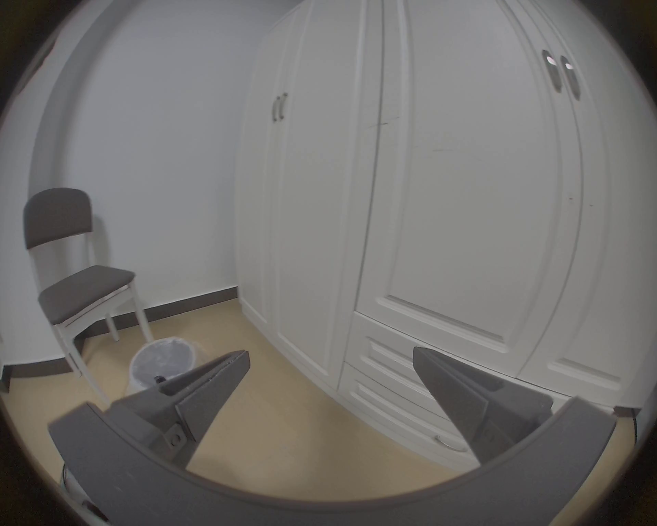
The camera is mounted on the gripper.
Q1. Which of the spot at (278,211) or the spot at (476,208) is the shorter distance from the camera?
A1. The spot at (476,208)

Q2. Which of the spot at (471,156) or the spot at (260,318) is the shorter distance from the camera?
A2. The spot at (471,156)

Q3. Which of the spot at (355,406) or the spot at (378,232) is the shorter distance from the camera?
A3. The spot at (378,232)

Q4. How far is the spot at (355,406) from the spot at (278,211)?
A4. 74.1 cm

Q5. depth of the spot at (403,209)
A5. 32.2 cm

Q6. Please determine how far apart the spot at (471,156) and the spot at (260,318) are.
A6. 97.6 cm

